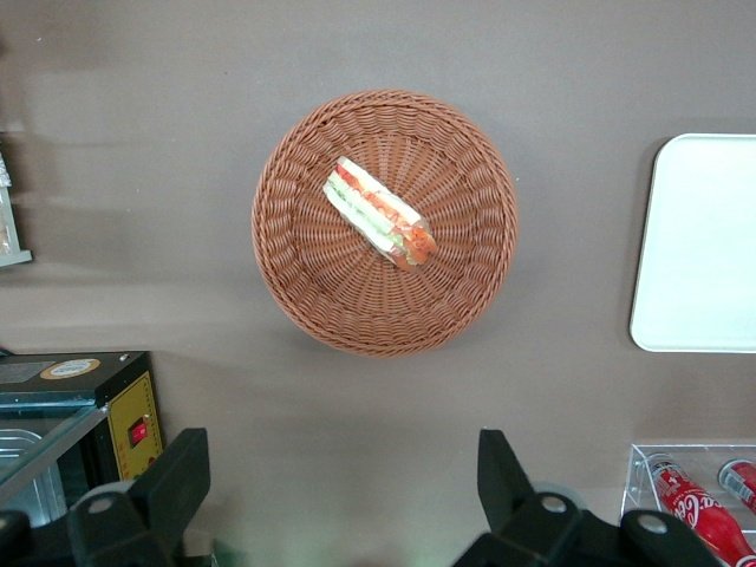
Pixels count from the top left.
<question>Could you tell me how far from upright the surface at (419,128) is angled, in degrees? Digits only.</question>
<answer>35</answer>
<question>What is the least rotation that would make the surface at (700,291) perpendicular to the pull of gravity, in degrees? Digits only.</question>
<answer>0</answer>
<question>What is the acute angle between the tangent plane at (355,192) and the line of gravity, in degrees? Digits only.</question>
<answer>39</answer>
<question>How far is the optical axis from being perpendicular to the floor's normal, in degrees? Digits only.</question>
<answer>77</answer>
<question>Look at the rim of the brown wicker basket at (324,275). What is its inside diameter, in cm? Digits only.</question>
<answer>27.4</answer>
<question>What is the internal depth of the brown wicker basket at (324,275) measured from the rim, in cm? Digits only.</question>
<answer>4.1</answer>
